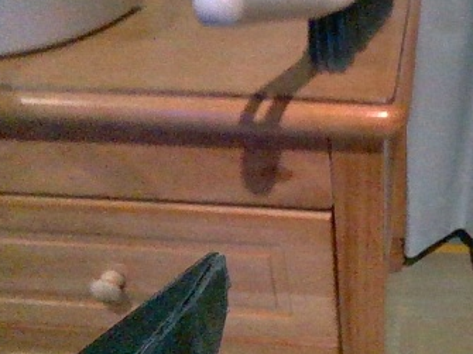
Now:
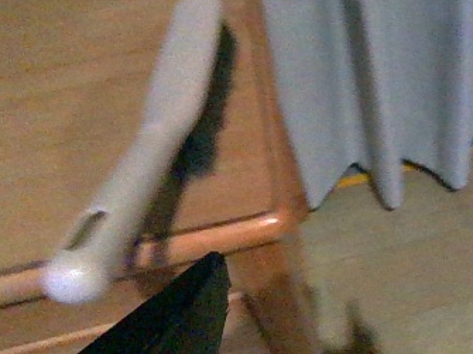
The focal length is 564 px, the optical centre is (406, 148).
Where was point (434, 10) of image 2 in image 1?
out of view
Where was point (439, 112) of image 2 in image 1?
out of view
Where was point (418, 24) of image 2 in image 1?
out of view
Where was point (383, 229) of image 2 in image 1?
out of view
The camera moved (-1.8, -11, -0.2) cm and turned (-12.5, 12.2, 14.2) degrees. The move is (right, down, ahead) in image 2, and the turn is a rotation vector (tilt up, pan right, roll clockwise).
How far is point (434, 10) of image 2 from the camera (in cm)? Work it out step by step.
Same point in image 1: out of view, so can't triangulate
Estimated depth: about 82.7 cm
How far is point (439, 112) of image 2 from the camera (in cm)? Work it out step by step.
Same point in image 1: out of view, so can't triangulate
Estimated depth: about 97.5 cm
